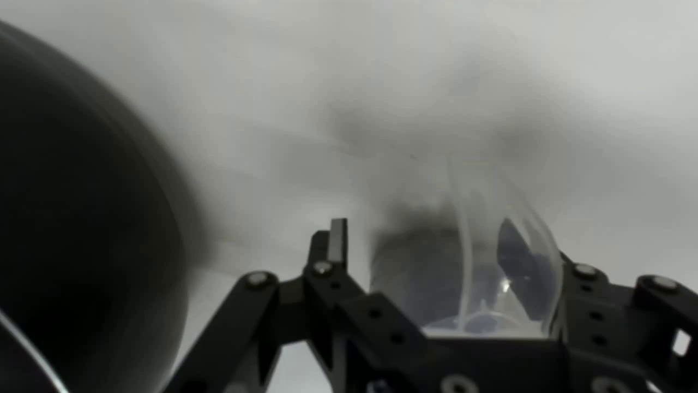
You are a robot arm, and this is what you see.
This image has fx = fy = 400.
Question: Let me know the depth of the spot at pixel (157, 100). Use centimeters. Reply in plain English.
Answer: Looking through the camera, the spot at pixel (157, 100) is about 18 centimeters away.

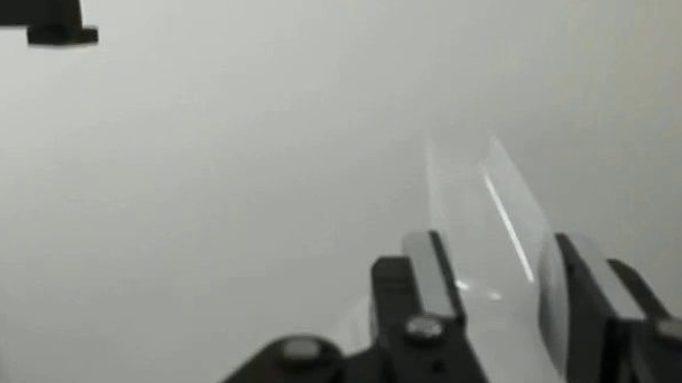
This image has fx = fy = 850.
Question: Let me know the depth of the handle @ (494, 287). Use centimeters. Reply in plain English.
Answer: Looking through the camera, the handle @ (494, 287) is about 17 centimeters away.

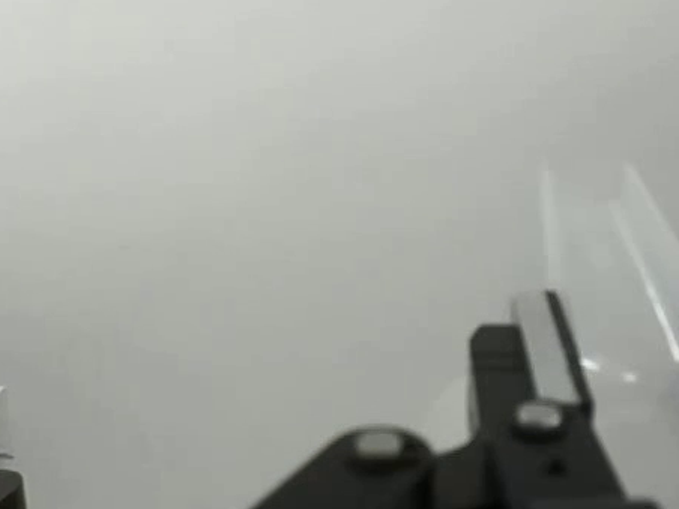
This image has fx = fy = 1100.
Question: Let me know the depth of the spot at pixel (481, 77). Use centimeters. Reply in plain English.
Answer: Looking through the camera, the spot at pixel (481, 77) is about 134 centimeters away.

